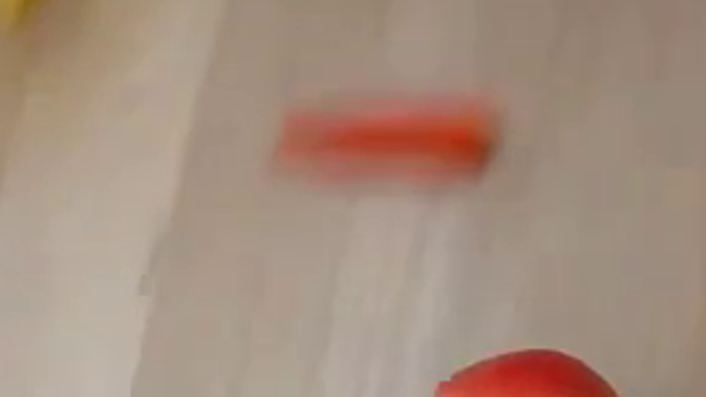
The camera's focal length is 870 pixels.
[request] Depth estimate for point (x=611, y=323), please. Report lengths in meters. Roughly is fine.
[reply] About 0.21 meters from the camera.
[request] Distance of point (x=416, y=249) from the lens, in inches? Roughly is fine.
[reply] I'd say 9 inches.
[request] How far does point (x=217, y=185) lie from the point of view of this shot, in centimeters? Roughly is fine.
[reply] Point (x=217, y=185) sits about 24 centimeters away.
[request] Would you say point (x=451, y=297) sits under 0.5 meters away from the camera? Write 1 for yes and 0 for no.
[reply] 1
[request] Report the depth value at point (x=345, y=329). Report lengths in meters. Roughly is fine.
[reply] Looks like 0.22 meters.
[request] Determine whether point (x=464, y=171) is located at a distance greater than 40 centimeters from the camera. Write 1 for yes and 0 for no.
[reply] 0
